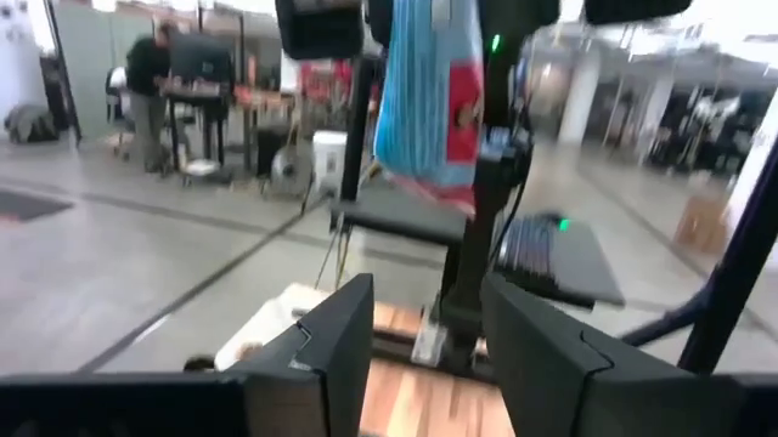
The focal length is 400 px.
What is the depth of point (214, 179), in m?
4.181
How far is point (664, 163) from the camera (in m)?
5.183
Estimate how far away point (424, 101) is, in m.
0.122
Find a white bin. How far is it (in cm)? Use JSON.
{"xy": [328, 140], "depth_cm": 384.9}
